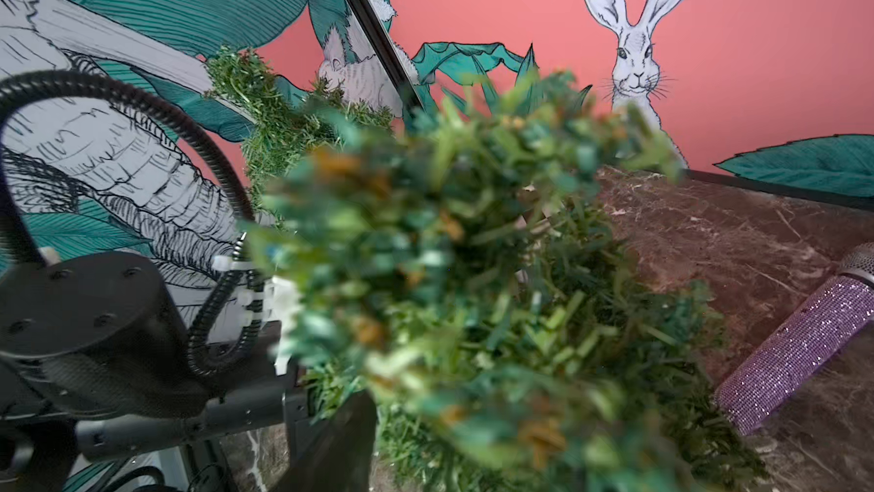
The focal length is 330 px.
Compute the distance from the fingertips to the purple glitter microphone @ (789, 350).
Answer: 381 mm
